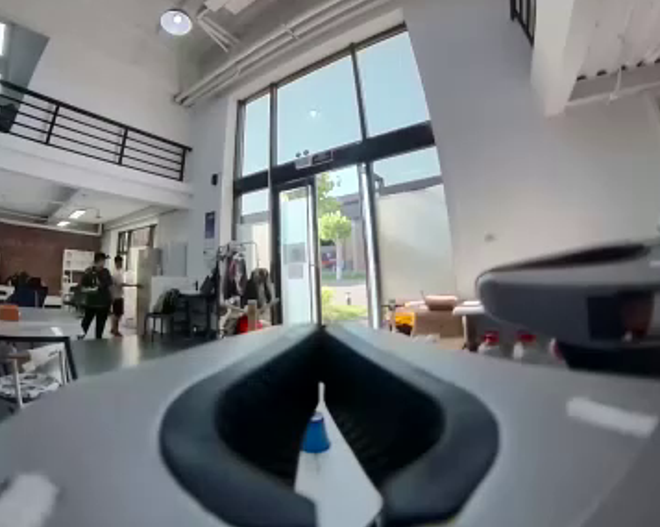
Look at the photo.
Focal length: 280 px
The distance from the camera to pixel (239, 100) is 4.66 m.
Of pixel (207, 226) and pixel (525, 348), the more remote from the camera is pixel (207, 226).
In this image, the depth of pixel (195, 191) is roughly 4.91 m.
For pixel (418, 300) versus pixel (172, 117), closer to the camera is pixel (418, 300).
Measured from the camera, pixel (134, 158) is 4.14 m away.
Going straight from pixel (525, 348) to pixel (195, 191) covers 5.45 m.
